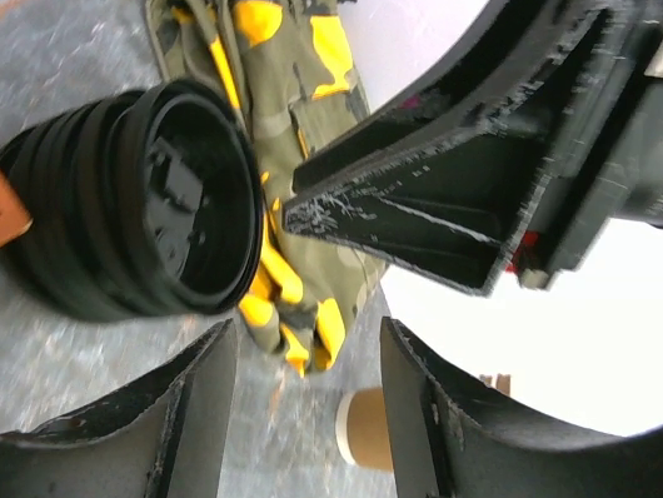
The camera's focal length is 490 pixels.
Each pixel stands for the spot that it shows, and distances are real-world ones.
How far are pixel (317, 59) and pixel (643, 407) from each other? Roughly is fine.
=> About 52cm.
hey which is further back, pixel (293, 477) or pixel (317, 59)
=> Pixel (317, 59), I'd say.
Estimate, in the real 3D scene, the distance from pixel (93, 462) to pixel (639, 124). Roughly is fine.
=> I'd say 14cm.
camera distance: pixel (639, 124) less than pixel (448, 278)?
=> yes
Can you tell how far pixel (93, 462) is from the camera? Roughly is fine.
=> 5cm, roughly.
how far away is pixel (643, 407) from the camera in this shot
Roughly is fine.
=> 56cm, roughly.
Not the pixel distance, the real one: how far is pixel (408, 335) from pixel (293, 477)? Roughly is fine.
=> About 26cm.
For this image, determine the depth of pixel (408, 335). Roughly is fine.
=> It's about 13cm away.
